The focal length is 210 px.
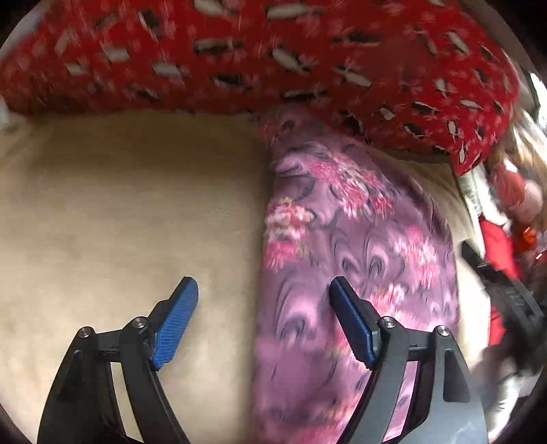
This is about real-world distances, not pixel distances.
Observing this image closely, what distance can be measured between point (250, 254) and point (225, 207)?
1.69 inches

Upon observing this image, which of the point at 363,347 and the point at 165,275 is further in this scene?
the point at 165,275

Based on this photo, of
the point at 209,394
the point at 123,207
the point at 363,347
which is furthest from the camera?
the point at 123,207

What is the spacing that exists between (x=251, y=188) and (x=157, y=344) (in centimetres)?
14.2

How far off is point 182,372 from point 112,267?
94mm

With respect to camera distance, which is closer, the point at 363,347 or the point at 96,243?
the point at 363,347

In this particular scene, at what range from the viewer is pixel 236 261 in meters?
0.153

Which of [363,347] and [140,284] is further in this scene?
[140,284]

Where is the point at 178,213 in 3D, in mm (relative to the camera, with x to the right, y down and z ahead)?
(-71, -9, 156)

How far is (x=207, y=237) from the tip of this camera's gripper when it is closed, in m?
0.057

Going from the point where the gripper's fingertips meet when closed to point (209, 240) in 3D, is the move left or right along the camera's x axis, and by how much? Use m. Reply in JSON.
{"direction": "left", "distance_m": 0.044}

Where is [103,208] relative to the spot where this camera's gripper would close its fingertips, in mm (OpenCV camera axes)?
(-145, -49, 11)

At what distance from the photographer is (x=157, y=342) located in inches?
2.50

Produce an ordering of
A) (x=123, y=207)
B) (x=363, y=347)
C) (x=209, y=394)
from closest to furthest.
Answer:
(x=363, y=347)
(x=209, y=394)
(x=123, y=207)

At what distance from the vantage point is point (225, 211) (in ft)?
0.540

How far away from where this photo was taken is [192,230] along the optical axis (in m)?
0.154

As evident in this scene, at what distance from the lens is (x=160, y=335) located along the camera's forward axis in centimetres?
6.7

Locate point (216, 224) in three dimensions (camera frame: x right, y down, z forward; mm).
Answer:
(-39, 0, 159)

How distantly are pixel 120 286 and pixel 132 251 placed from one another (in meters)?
0.029

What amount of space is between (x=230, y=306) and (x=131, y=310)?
0.075 meters

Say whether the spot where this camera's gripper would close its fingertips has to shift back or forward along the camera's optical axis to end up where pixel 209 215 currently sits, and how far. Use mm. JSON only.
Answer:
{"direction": "forward", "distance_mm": 30}

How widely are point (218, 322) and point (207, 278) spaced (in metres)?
0.033

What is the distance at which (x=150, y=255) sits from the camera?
13.9 cm

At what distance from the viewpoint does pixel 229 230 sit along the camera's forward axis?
6.29 inches

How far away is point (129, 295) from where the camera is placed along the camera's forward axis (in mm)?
122

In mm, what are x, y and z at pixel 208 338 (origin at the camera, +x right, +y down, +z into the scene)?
(-41, 79, 125)

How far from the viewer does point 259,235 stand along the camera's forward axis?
0.536ft
